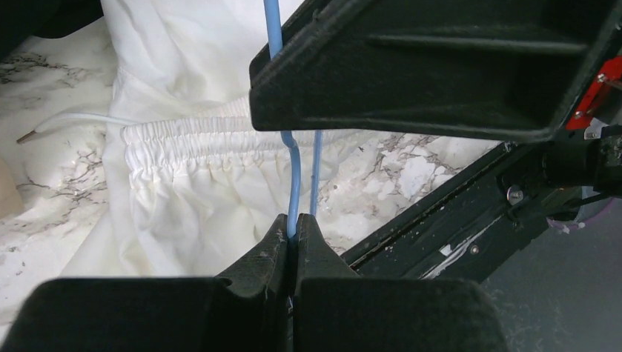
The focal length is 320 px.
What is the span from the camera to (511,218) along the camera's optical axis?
1.438ft

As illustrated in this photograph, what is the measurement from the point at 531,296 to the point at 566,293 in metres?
0.076

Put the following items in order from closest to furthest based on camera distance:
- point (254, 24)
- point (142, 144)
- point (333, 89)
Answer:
point (333, 89), point (142, 144), point (254, 24)

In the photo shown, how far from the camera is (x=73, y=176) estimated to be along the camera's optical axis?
27.6 cm

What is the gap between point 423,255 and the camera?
0.396 meters

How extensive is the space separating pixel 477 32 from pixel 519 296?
49.9 cm

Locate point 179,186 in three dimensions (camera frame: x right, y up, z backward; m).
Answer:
(-0.092, -0.007, -0.225)

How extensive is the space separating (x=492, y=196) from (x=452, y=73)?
414 mm

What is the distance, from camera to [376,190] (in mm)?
374

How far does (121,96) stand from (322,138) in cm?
16.1

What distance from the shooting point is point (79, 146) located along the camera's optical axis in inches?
10.91

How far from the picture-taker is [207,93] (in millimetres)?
290

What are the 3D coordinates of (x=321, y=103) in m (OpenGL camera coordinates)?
(0.003, 0.019, -0.084)

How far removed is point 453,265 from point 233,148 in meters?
0.323

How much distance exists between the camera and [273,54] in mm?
88

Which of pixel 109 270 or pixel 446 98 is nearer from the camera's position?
pixel 446 98

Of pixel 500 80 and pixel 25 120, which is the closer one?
pixel 500 80

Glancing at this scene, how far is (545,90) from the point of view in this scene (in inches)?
3.10

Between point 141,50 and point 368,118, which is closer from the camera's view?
point 368,118

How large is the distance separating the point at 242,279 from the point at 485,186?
1.428ft

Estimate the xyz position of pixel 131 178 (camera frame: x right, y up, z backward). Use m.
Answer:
(-0.117, -0.001, -0.209)

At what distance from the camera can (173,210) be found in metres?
0.215

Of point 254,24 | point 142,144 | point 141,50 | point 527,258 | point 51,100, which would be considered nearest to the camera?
point 142,144
